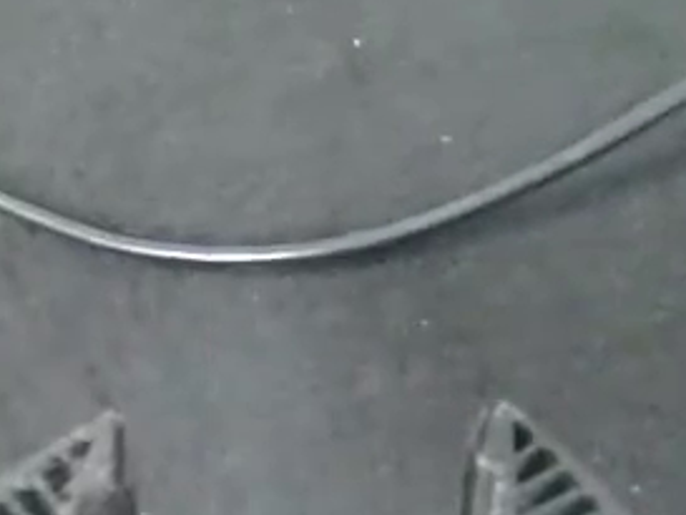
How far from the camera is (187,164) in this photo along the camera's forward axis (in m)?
0.18

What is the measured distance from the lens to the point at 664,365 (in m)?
0.16

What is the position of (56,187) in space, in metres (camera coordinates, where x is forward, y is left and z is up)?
(0.182, 0.046, 0.011)

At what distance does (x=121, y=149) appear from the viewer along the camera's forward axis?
0.18 m

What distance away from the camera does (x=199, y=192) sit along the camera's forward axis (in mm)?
178

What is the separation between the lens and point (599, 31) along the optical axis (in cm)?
17.5

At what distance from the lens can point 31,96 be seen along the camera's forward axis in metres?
0.19

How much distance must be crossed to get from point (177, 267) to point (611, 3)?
7.6 cm

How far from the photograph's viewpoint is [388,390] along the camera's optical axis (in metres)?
0.17

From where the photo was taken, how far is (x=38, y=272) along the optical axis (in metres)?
0.18

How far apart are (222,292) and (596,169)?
0.190 ft

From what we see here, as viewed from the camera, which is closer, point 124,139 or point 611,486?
point 611,486

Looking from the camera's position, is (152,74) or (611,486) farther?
(152,74)

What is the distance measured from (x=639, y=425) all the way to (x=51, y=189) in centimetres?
9.7

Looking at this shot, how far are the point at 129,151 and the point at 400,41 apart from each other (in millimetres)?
46

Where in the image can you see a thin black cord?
[272,252]

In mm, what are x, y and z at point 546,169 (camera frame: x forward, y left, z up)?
(168, -29, 13)
